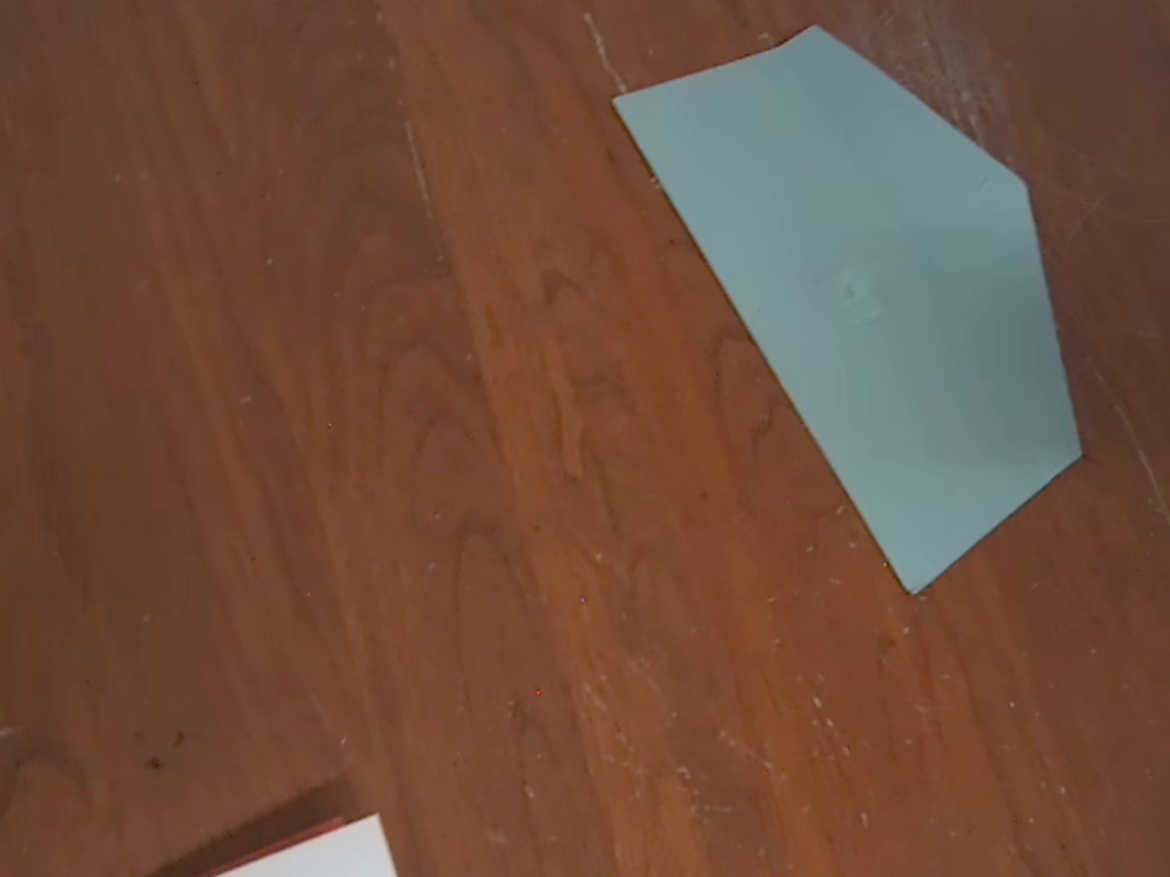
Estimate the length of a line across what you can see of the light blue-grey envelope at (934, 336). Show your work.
True size ≈ 22.1 cm
Opposite edges: (762, 52), (1031, 497)
Apparent size = sqrt((1031 - 762)^2 + (497 - 52)^2) = 520 px
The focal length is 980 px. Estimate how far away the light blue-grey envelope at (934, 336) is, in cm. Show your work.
Depth = focal length * true size / apparent size = 980 * 22.1 / 520 = 41.6 cm
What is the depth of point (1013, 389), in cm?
44.3
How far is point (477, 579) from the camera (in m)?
0.31
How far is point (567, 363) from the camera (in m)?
0.35
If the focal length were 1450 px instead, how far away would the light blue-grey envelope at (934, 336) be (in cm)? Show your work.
Depth = focal length * true size / apparent size = 1450 * 22.1 / 520 = 61.6 cm
